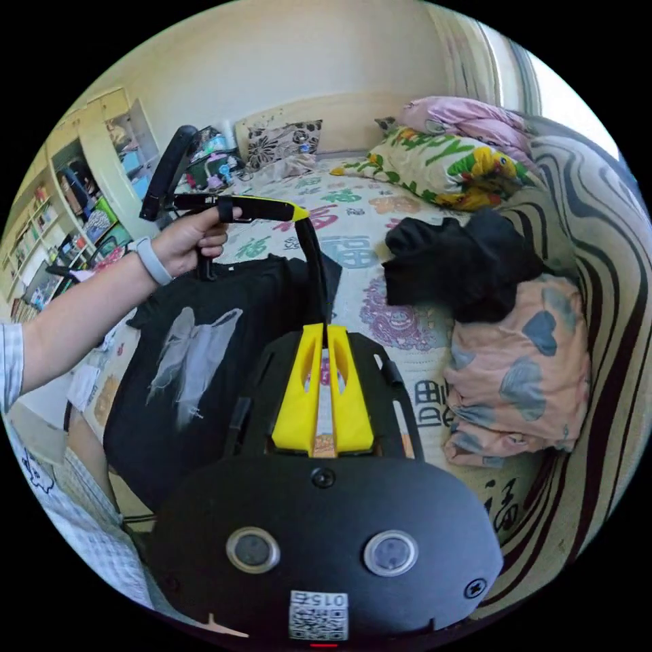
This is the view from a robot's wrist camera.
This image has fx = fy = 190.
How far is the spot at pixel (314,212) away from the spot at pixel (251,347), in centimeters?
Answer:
45.8cm.
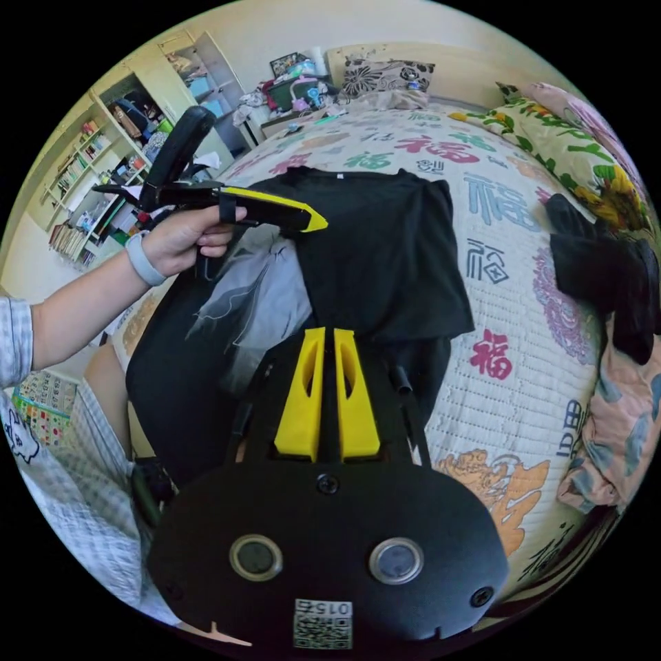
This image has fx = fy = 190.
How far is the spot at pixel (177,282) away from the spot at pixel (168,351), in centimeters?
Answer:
13.7cm.
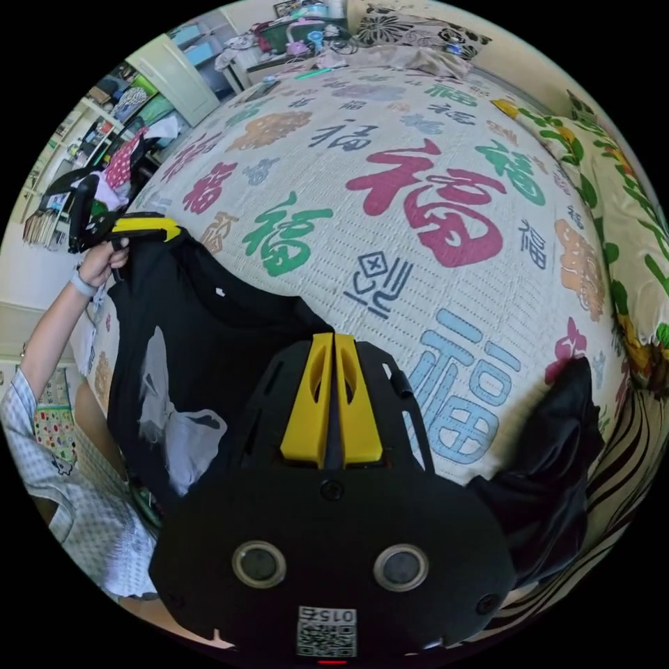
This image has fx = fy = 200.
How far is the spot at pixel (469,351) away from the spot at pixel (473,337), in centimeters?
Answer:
1.4cm.
